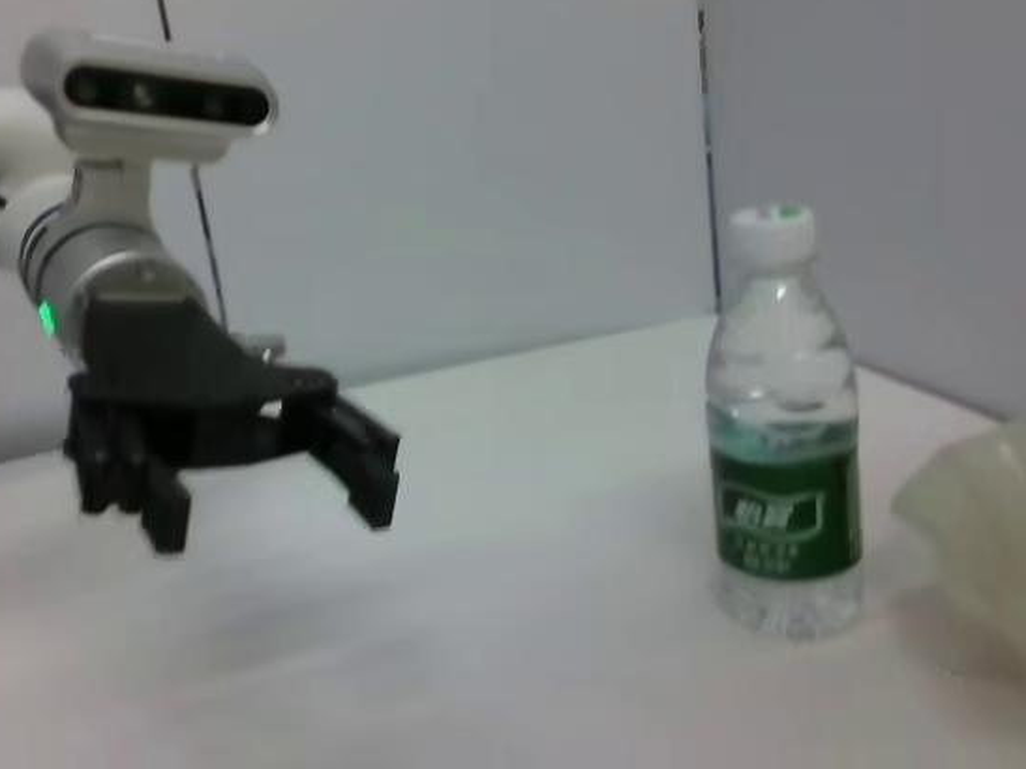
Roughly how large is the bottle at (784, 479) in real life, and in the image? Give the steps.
Actual size ≈ 18.1 cm
Edges: (774, 207), (790, 638)
Apparent size = √((790 - 774)² + (638 - 207)²) = 431 px
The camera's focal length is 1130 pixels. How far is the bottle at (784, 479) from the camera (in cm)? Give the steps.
Depth = focal length × actual size / apparent size = 1130 × 18.1 / 431 = 47.5 cm
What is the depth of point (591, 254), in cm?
92.0
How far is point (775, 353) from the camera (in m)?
0.45
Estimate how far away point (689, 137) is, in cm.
91.9
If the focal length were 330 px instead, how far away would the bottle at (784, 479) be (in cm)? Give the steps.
Depth = focal length × actual size / apparent size = 330 × 18.1 / 431 = 13.9 cm
